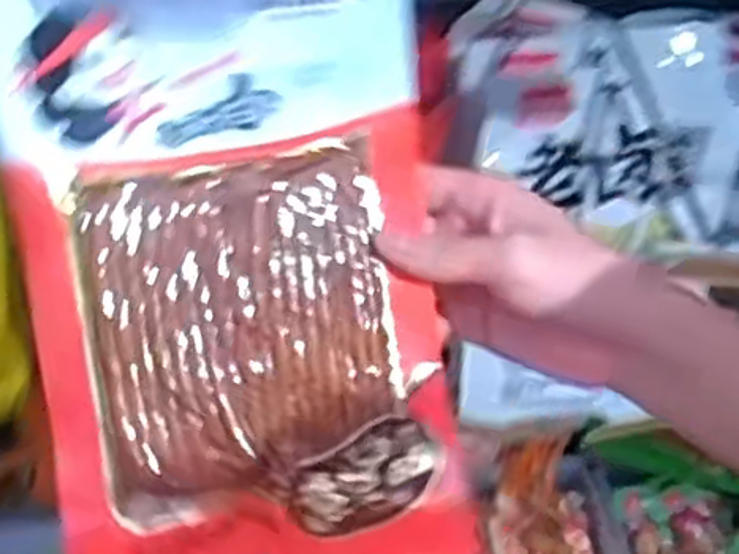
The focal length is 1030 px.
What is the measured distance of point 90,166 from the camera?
16.71 inches

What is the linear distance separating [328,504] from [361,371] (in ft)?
0.194

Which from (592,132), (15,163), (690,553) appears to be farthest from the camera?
(690,553)

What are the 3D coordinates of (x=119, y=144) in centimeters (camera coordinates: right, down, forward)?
(-10.7, -5.6, 42.7)

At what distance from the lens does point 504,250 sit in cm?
43.2

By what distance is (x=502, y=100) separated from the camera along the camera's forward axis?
0.753 m

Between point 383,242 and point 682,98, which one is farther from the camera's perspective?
point 682,98

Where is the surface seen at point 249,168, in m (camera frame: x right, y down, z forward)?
(-0.052, -0.047, 0.441)

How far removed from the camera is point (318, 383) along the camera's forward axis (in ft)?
1.458

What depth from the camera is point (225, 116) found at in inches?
17.06

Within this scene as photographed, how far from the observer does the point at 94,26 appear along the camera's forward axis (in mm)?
407

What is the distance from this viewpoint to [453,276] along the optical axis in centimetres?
43.8

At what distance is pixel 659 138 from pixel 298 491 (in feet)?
1.538

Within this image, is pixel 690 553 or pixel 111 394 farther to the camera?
pixel 690 553

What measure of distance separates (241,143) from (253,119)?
0.038ft

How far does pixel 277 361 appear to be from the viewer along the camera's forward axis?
44.1 centimetres

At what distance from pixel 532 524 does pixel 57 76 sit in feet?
3.441

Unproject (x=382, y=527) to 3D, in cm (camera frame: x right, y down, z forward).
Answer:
(0.4, 10.4, 43.3)

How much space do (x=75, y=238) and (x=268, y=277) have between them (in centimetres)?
8.5

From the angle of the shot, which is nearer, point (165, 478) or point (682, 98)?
point (165, 478)

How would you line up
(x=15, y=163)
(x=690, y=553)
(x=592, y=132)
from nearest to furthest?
(x=15, y=163), (x=592, y=132), (x=690, y=553)

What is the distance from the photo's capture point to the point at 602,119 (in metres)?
0.781

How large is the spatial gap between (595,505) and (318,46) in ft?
3.335
